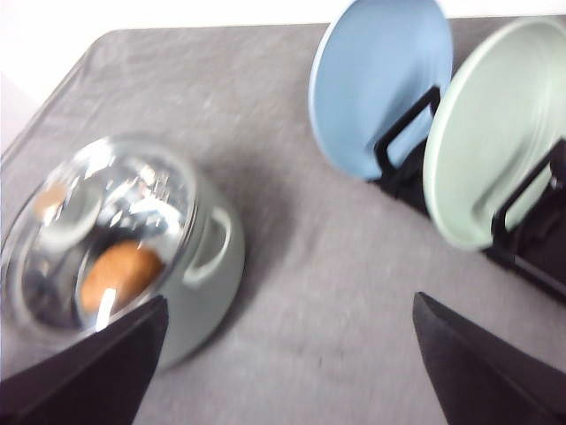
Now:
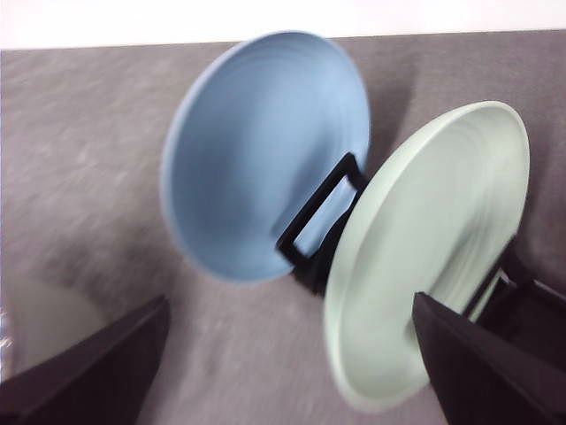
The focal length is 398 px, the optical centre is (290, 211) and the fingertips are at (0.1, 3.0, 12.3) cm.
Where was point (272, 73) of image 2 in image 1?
[387, 15]
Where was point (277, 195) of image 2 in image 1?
[375, 118]
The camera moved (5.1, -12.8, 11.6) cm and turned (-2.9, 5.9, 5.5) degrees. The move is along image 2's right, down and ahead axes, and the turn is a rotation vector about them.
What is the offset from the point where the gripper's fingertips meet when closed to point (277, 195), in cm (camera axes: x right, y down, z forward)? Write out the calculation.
Same point in image 1: (375, 118)
Lens distortion: small
With the camera's turn undone = (375, 118) rotated by (2.9, -5.9, -5.5) degrees = (324, 92)
Parallax in y = 92 − 195 = -103 px
Pixels from centre = 92 − 211 = -119 px
Depth = (focal length × move down − pixels from centre × move ahead) / parallax = (398 × (-12.8) − (-119) × 11.6) / (-103) = (-5094.4 − (-1380.4)) / (-103) = -3714 / (-103) = 36.1 cm
Right of the camera = (x − centre x) × depth / focal length = (277 − 290) × 36.1 / 398 = -1.2 cm
Down from the camera = (y − centre y) × depth / focal length = (195 − 211) × 36.1 / 398 = -1.5 cm
From the fingertips = (right, down, depth) − fingertips = (-1.2, -1.5, 36.1) − (0.1, 3.0, 12.3) = (-1.3, -4.5, 23.8) cm
Between the fingers? no
